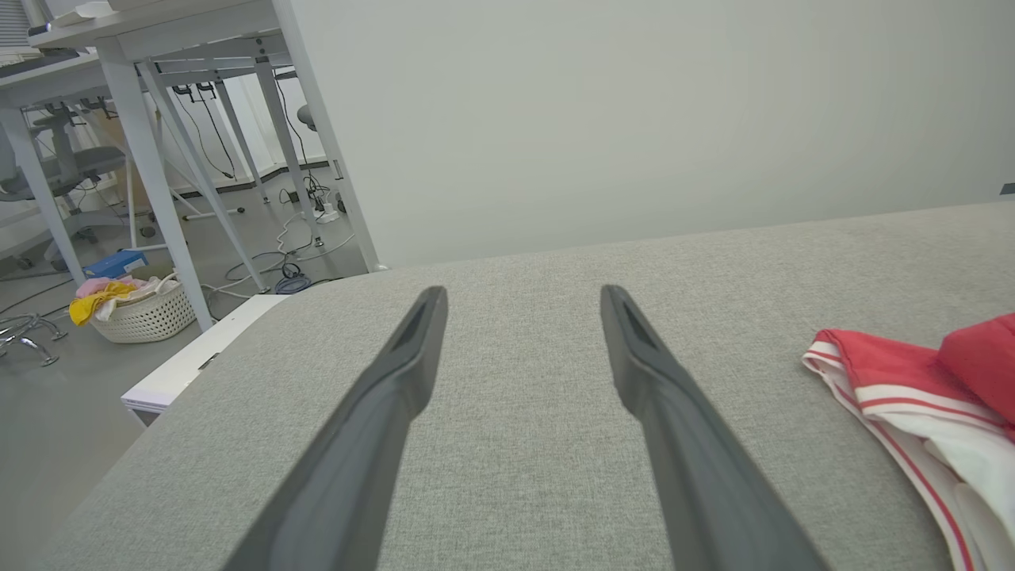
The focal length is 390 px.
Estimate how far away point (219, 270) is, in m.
1.583
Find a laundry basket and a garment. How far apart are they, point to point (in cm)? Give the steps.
Laundry basket: pixel (143, 310), depth ≈ 107.8 cm
Garment: pixel (936, 396), depth ≈ 20.0 cm
Offset across the image ≈ 129.7 cm
Depth offset = 107.8 − 20.0 = 87.8 cm
Total distance = √(offset across the image² + depth offset²) = √(129.7² + 87.8²) = 156.6 cm
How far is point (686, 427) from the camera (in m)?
0.066
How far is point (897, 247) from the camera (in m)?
0.360
